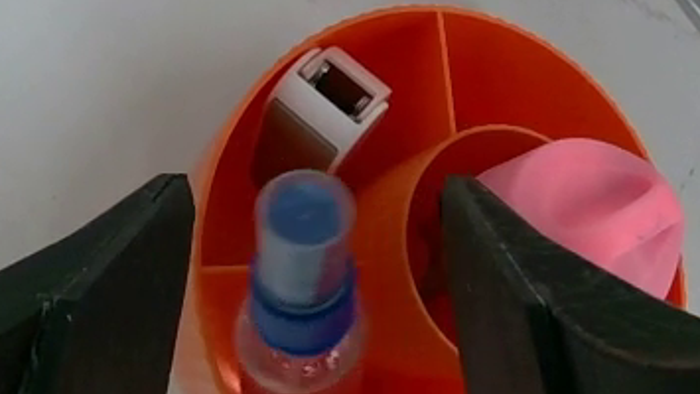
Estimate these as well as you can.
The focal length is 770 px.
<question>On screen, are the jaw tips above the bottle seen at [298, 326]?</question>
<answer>yes</answer>
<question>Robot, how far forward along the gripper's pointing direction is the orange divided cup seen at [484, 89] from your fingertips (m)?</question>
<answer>0.089</answer>
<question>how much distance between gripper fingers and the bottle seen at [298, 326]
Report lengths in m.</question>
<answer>0.029</answer>
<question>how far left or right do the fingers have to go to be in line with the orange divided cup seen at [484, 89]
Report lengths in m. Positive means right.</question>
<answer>+0.053</answer>
